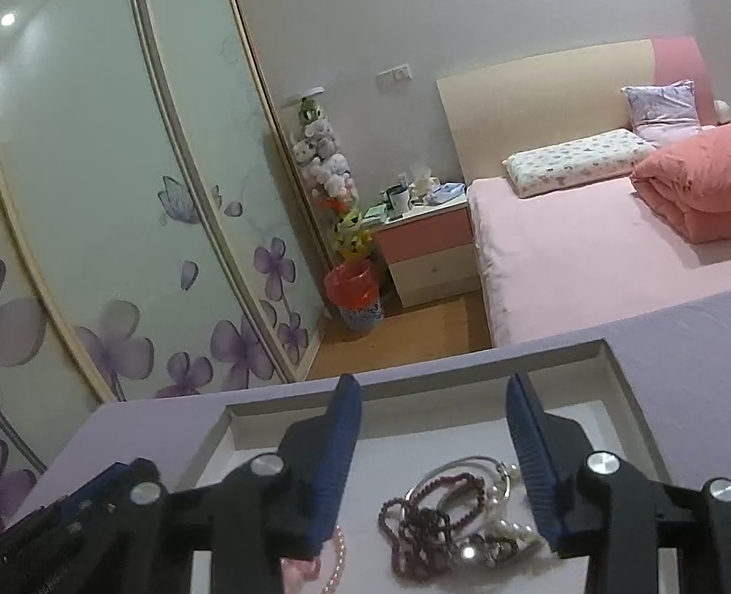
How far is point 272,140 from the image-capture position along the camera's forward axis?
6.782ft

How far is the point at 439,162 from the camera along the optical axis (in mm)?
2060

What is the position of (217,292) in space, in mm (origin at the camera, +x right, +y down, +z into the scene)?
(-547, -14, 1487)

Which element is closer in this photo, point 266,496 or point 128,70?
point 266,496

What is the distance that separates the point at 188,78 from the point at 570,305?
1606mm

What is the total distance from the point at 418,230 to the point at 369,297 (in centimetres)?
38.4

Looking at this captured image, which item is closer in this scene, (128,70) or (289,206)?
(128,70)

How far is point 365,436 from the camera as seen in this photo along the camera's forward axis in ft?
1.018

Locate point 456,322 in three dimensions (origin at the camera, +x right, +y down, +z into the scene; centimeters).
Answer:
(39.4, 11.1, 180.3)

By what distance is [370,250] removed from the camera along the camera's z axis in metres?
2.127

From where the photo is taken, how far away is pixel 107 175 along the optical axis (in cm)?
104.7

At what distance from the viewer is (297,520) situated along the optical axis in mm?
73

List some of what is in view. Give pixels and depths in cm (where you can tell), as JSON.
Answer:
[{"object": "dark red bead string", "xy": [428, 521]}, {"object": "tray", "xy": [619, 388], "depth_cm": 22.6}]

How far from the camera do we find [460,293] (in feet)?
6.546

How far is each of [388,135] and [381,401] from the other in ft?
6.439

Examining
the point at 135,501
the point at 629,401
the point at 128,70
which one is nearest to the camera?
the point at 135,501

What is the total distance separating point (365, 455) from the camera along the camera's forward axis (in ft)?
0.964

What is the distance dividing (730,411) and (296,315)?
1.858m
